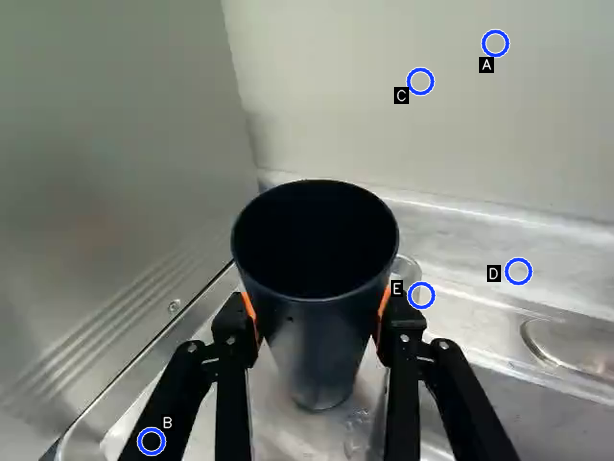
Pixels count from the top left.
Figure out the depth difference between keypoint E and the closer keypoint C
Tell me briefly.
Estimated 5.1cm.
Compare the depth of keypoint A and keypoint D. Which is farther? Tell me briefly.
Keypoint D lies farther out.
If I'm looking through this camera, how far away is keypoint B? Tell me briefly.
About 8.0cm.
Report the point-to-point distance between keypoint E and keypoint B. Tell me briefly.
I'd say 28.7cm.
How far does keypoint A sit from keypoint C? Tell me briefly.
It's about 6.7cm.
